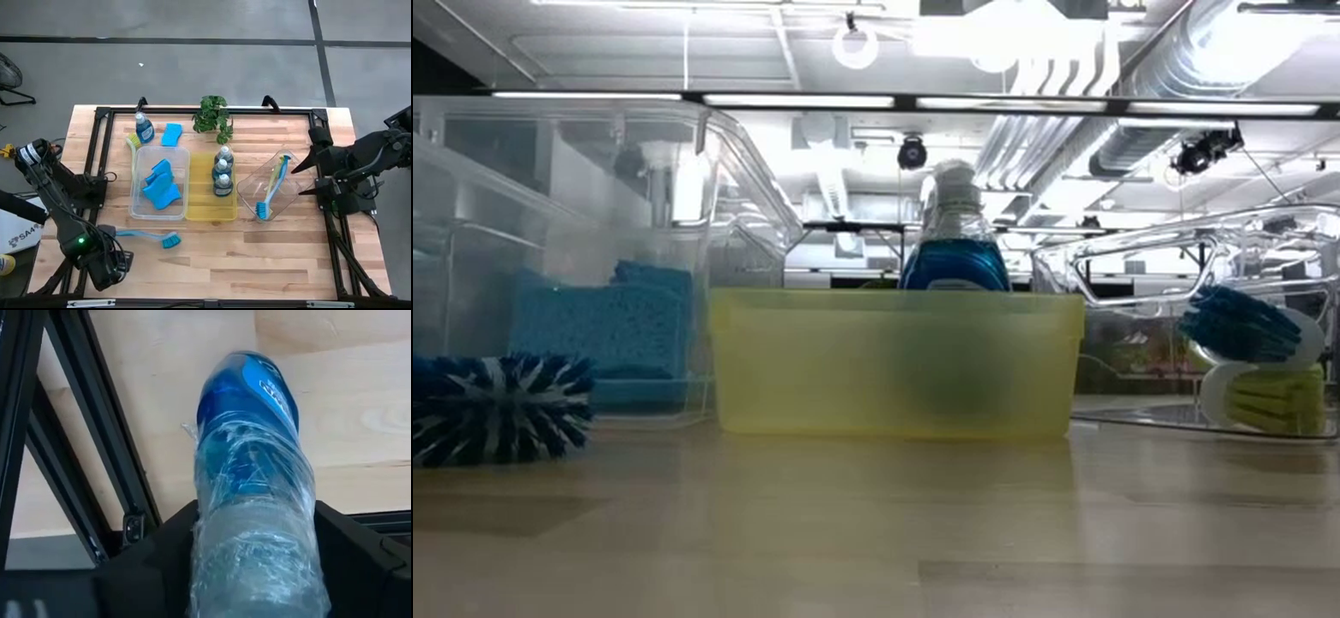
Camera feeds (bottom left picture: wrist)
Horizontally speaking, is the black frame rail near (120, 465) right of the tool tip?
Nope.
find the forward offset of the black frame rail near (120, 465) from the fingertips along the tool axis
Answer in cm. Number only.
10.8
